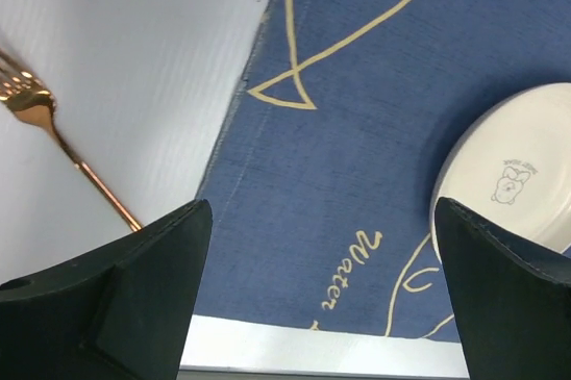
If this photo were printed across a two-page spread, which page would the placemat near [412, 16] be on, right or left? right
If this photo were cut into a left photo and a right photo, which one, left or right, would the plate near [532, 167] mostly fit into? right
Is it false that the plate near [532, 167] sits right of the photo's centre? no
